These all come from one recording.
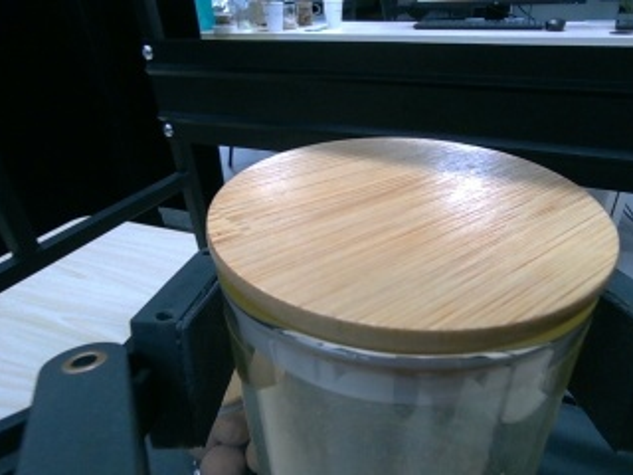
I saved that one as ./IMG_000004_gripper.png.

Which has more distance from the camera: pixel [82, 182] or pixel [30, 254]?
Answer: Pixel [82, 182]
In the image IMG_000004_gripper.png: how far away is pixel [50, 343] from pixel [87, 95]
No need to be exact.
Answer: 48 inches
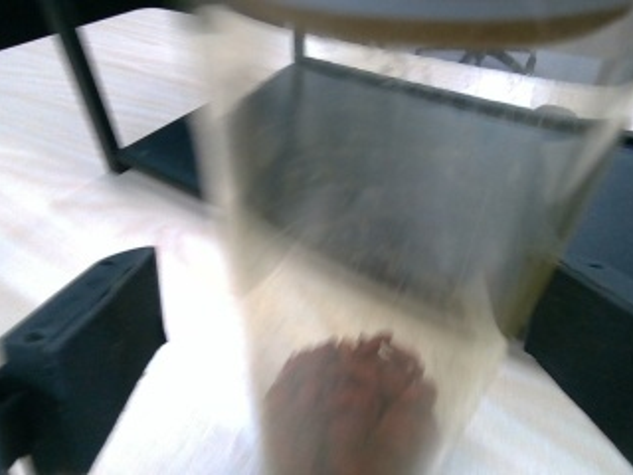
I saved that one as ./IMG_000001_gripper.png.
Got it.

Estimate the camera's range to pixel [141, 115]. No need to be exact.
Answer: 13 inches
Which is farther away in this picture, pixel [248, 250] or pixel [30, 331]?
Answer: Pixel [248, 250]
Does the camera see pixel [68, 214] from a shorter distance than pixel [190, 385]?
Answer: No
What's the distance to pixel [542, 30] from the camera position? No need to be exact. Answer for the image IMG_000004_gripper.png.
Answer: 52 inches
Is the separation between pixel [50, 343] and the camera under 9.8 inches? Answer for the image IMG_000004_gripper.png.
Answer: No
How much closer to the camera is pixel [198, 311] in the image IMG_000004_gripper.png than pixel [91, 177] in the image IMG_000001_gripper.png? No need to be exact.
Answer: 8 inches
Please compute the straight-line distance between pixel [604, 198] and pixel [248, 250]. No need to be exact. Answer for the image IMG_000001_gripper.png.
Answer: 8 inches
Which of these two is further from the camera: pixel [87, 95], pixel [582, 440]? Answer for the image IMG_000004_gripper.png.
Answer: Pixel [87, 95]
